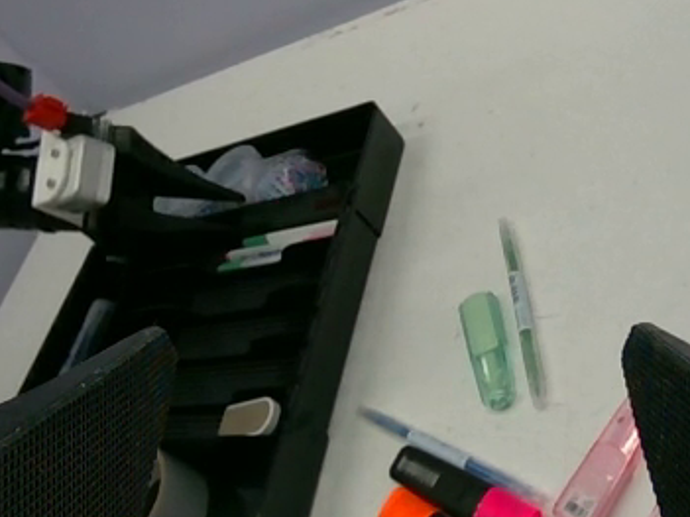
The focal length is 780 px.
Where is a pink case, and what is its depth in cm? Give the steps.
Location: (588, 500)
Endpoints: (584, 458), (627, 481)
Span in the image = √((627 - 584)² + (481 - 458)²) = 49 px
Real span ≈ 2.5 cm
Depth = focal length × real span / span in the image = 780 × 2.5 / 49 = 39.8 cm
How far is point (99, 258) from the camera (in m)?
0.764
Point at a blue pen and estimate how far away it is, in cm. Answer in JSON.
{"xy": [431, 445], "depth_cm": 48.2}
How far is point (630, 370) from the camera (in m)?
0.148
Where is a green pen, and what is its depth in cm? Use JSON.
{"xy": [517, 284], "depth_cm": 52.4}
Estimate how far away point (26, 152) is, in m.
0.542
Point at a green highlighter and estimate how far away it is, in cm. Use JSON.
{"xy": [478, 309], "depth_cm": 51.9}
